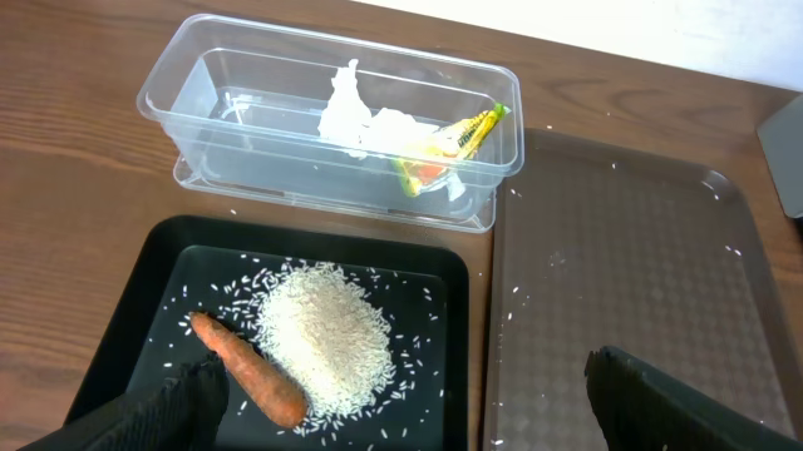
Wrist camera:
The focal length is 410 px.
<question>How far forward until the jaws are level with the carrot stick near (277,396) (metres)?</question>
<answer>0.142 m</answer>
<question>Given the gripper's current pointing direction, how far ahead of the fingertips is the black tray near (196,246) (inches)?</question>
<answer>10.1 in</answer>
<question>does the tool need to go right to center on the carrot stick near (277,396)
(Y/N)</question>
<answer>N</answer>
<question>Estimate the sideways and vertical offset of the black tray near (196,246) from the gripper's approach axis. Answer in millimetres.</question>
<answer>left: 191 mm and down: 109 mm</answer>
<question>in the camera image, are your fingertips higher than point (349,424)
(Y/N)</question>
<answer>Y</answer>
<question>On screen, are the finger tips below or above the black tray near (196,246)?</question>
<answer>below</answer>
